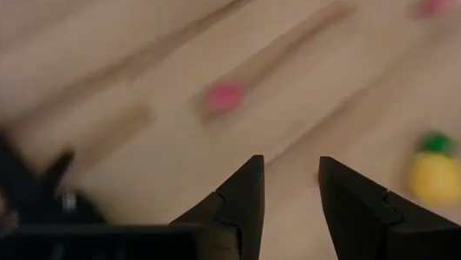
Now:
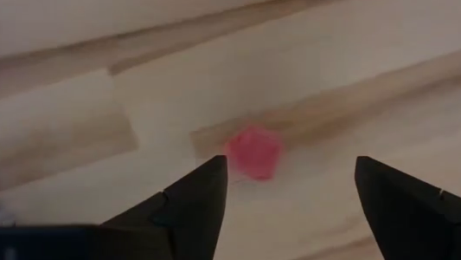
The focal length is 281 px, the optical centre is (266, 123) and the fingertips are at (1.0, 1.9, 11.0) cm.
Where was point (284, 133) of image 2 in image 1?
[239, 76]
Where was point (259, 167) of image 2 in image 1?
[229, 99]
